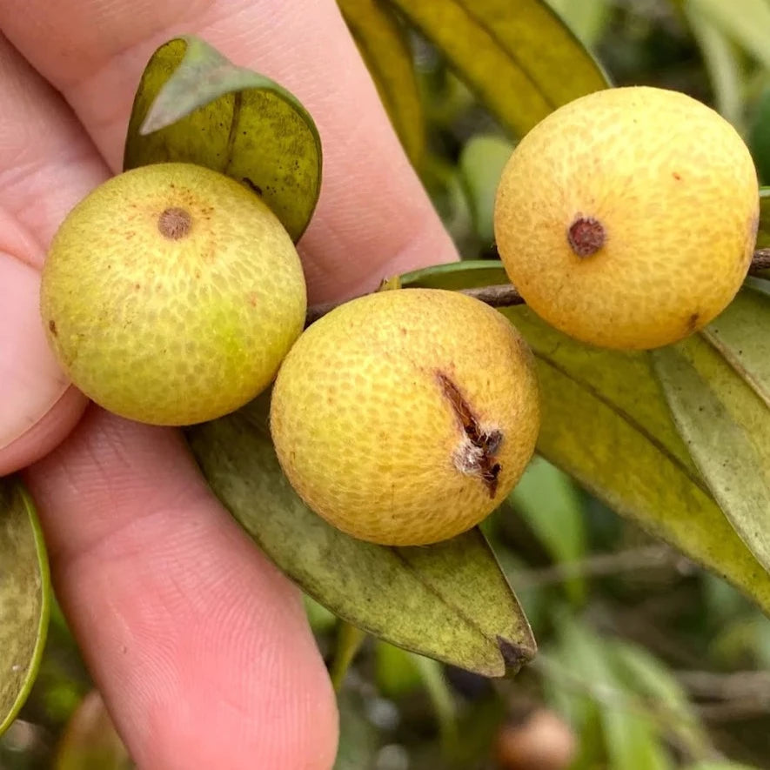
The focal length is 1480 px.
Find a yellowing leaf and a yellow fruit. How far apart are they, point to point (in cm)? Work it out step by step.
Yellowing leaf: at (226, 127), depth ~ 13.1 cm
Yellow fruit: at (406, 414), depth ~ 12.0 cm
Difference across the image ~ 3.0 cm
Depth difference = 13.1 - 12.0 = 1.1 cm
Distance = sqrt(difference across the image**2 + depth difference**2) = sqrt(3.0**2 + 1.1**2) = 3.2 cm
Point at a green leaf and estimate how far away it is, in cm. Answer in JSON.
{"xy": [363, 572], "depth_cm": 13.6}
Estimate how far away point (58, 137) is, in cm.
17.6
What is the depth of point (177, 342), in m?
0.12
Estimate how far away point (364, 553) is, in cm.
13.8
